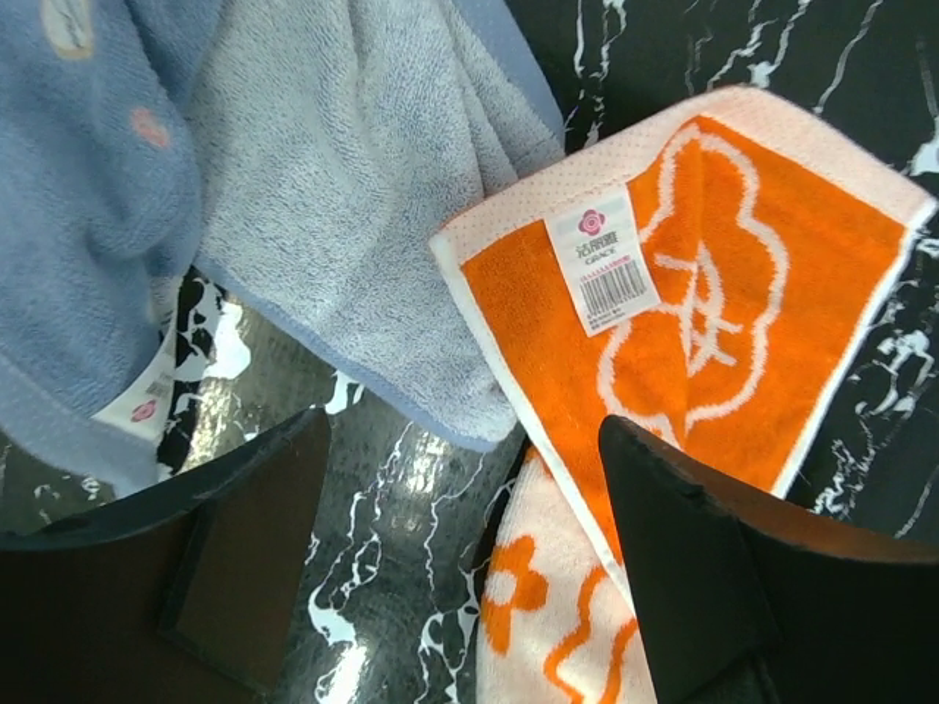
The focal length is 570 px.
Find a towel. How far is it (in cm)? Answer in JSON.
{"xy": [685, 279], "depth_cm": 21.5}
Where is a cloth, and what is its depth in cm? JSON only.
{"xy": [99, 179], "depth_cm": 16.5}
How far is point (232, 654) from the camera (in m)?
0.093
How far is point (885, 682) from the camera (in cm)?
5.4
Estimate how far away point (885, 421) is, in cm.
27.1
